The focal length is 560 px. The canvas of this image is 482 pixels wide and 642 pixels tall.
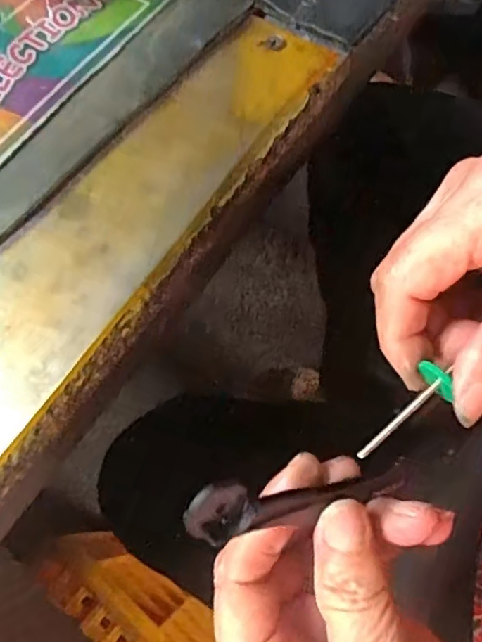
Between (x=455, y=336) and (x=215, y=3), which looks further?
(x=215, y=3)

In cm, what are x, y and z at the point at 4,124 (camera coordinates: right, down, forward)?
(-9.6, -8.0, 22.5)

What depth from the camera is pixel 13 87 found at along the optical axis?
0.233m

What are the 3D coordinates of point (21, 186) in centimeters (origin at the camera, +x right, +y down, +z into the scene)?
(-8.4, -5.1, 21.4)

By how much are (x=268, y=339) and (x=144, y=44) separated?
658 mm

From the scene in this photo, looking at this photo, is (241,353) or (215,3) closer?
(215,3)

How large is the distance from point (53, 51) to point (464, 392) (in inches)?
8.44

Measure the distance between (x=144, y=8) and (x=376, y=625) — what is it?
0.252 meters

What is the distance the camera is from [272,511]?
16.4 cm

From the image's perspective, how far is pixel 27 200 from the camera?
0.212 m

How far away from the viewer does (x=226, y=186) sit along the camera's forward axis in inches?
8.37

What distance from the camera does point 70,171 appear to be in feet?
0.706

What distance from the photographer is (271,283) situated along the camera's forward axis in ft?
2.905

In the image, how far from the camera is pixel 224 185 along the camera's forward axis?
0.212 m

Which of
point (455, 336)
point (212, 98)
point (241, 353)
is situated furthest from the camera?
point (241, 353)

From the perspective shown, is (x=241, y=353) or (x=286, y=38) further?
(x=241, y=353)

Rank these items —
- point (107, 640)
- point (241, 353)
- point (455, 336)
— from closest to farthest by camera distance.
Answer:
1. point (455, 336)
2. point (107, 640)
3. point (241, 353)

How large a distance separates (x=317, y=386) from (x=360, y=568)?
632 mm

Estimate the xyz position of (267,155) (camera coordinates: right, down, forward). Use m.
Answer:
(0.011, -0.067, 0.225)

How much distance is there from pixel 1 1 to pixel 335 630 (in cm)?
28.6

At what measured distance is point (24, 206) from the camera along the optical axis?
21.1cm

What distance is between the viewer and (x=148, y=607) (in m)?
0.533
